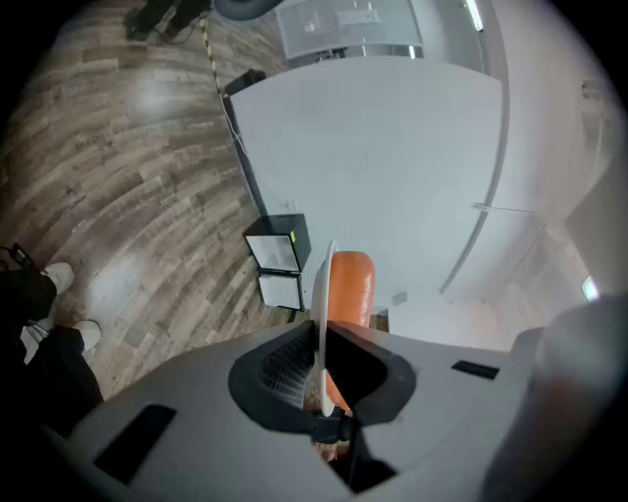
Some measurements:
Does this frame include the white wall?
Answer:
yep
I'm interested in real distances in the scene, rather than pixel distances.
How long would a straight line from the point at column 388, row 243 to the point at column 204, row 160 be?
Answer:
~164.3 cm
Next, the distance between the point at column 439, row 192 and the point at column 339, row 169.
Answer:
~79.4 cm
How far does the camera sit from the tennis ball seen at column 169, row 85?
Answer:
I don't see a tennis ball.
